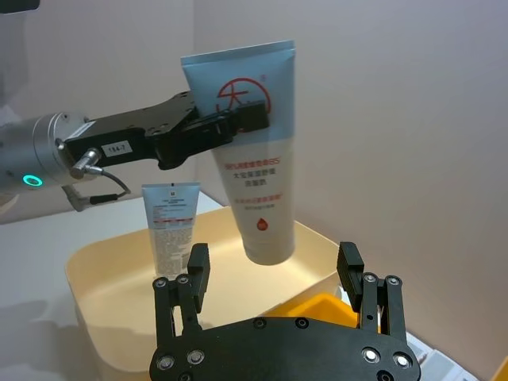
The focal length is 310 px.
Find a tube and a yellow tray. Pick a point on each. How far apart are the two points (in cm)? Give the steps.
Tube: pixel (228, 78), depth: about 20.4 cm
Yellow tray: pixel (109, 273), depth: about 47.4 cm
Difference in the image plane: about 28.6 cm
Depth difference = 47.4 - 20.4 = 27.0 cm
Straight-line distance = sqrt(difference in the image plane^2 + depth difference^2) = sqrt(28.6^2 + 27.0^2) = 39.3 cm
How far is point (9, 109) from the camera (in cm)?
60.1
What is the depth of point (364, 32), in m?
0.407
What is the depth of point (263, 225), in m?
0.252
